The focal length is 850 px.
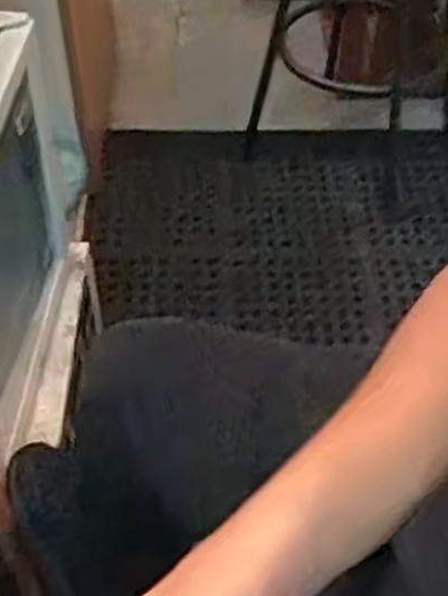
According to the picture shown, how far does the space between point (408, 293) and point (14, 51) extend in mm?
1009

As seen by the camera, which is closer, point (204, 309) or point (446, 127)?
point (204, 309)

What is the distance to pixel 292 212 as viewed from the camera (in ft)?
6.153

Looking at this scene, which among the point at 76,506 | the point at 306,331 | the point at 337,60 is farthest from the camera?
the point at 337,60

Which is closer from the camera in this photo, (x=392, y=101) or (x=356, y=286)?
(x=356, y=286)

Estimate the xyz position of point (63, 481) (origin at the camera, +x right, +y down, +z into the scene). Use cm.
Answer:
(-21.5, 24.4, 117.0)

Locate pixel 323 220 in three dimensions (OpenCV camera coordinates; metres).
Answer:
(0.221, -0.172, 1.876)

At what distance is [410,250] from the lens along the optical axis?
1.752m

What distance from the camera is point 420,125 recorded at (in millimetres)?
1956

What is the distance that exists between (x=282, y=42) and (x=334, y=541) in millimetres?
1565

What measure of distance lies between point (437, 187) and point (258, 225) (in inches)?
15.97

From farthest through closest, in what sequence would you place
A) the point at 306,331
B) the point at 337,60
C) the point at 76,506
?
the point at 337,60 > the point at 306,331 > the point at 76,506

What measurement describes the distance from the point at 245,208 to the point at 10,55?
0.925 m

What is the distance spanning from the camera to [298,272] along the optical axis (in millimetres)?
1781

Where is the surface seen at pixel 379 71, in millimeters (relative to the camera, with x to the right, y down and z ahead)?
(357, -517, 1894)

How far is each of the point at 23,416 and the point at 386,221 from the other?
3.173 feet

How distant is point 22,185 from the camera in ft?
5.705

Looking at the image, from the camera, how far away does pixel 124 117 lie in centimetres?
198.3

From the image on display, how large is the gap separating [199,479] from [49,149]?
2.629ft

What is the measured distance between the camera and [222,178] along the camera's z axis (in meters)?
1.897

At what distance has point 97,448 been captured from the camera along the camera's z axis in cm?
119.8

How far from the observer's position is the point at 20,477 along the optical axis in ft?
3.729
